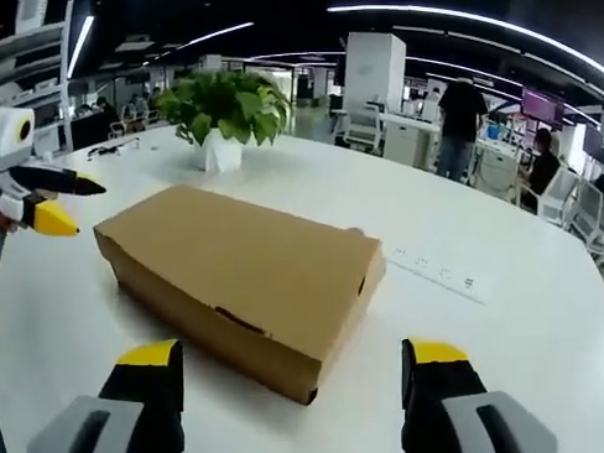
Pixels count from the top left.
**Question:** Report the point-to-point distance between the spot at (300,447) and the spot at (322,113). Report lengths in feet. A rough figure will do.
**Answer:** 18

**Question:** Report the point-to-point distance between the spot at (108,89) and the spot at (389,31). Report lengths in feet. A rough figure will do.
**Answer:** 22

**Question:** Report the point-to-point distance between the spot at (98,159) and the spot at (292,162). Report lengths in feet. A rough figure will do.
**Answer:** 3

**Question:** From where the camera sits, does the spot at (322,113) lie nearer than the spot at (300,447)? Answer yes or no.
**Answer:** no

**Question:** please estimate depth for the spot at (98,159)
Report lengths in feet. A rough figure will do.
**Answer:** 3

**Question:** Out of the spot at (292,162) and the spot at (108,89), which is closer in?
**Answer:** spot at (292,162)

